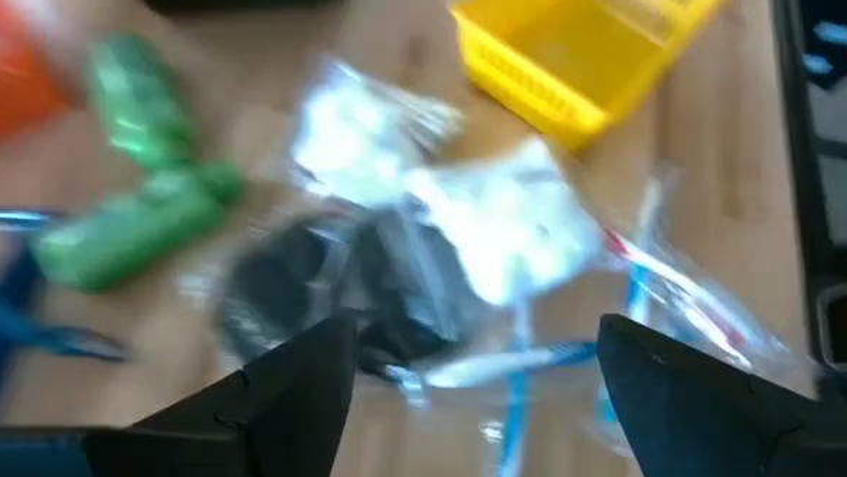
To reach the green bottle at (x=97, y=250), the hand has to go left.
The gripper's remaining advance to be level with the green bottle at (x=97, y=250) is 4.8 inches.
